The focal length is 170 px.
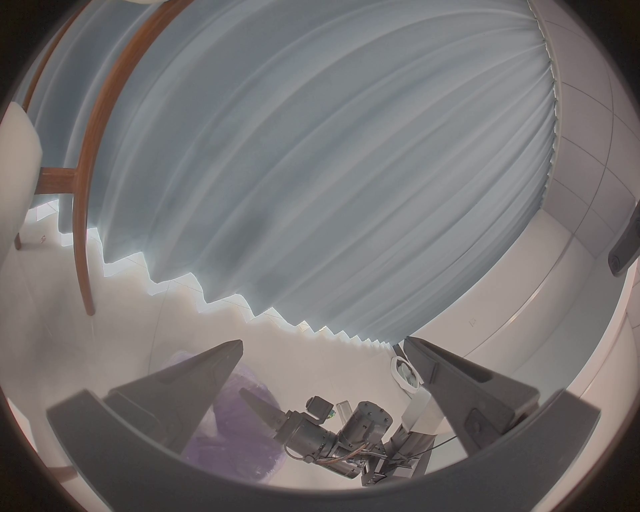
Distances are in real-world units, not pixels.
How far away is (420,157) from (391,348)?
206.6 cm

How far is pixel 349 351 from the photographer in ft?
3.728

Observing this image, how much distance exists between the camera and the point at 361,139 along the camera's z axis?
0.362 m

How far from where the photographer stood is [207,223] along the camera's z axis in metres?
0.415

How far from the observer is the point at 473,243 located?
0.878 meters

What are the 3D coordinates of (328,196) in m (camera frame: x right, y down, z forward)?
(0.021, -0.179, 0.495)

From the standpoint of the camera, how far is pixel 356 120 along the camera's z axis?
0.363 m

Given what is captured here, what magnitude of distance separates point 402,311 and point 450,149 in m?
1.054

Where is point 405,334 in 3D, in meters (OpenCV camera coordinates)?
(0.913, 0.831, 1.667)

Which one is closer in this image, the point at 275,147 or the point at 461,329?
the point at 275,147

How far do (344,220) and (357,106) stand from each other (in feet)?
1.108

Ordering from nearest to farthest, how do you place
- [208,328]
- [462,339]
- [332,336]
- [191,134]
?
[191,134]
[208,328]
[332,336]
[462,339]

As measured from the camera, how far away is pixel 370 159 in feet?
1.482

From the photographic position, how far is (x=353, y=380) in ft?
2.993

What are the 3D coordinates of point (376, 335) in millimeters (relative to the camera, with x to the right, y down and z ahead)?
(466, 662, 1354)

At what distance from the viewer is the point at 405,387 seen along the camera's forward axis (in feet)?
4.129

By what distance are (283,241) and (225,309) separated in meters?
0.375

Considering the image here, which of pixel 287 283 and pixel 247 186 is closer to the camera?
pixel 247 186

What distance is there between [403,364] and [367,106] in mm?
2122

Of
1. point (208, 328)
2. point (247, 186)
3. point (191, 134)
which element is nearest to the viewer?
point (191, 134)

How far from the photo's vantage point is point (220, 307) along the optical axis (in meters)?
0.620

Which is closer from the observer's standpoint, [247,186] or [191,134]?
[191,134]

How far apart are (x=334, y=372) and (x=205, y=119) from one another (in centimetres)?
115.7
